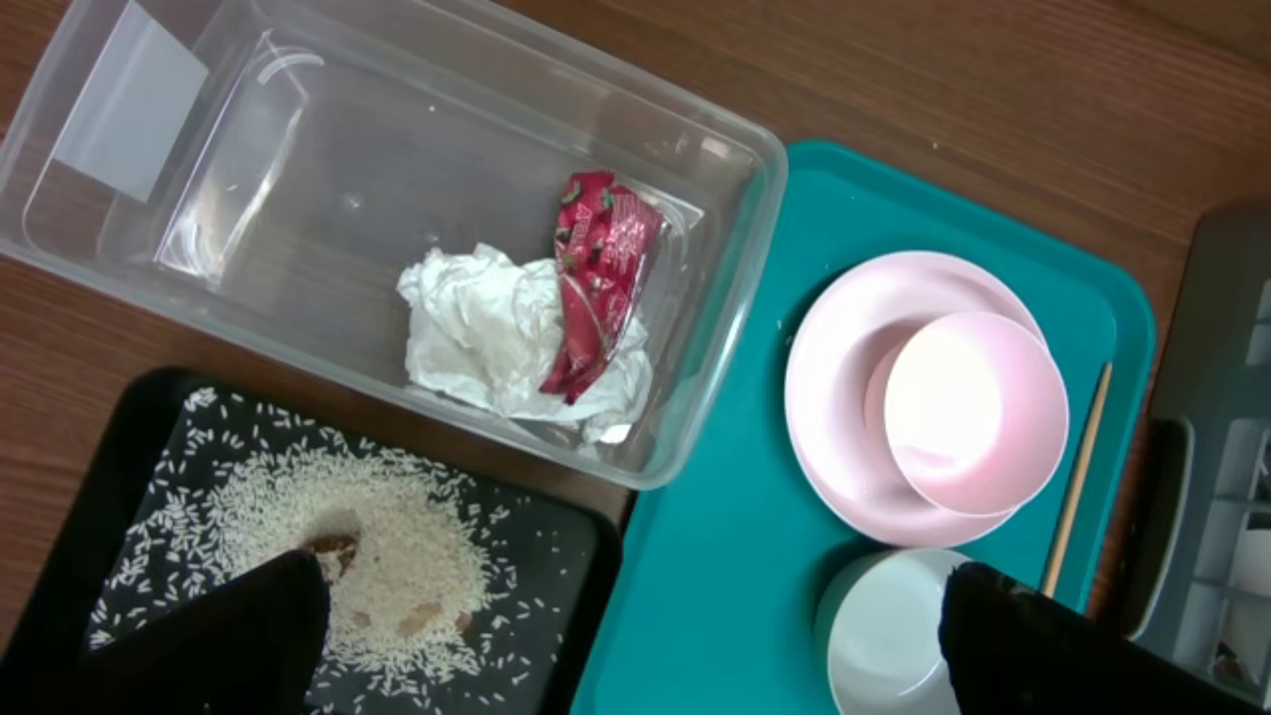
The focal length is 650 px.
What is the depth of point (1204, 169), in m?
0.47
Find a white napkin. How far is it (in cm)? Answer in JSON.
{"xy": [487, 330], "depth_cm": 34.0}
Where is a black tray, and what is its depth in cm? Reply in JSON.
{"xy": [151, 424], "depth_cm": 35.3}
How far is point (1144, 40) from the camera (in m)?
0.47
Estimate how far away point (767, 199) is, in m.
0.31
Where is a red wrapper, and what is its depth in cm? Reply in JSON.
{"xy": [606, 221], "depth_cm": 36.0}
